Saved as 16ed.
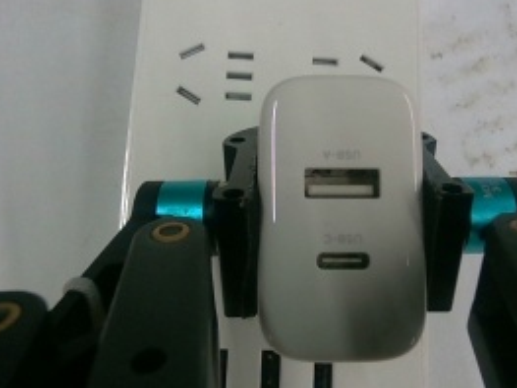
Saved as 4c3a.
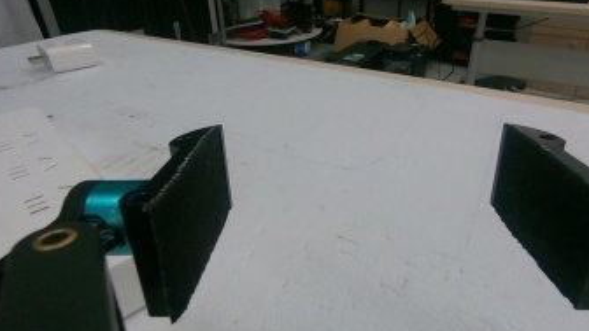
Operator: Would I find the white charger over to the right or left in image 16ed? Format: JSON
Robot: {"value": "right"}
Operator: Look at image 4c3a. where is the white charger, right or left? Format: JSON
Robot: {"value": "left"}
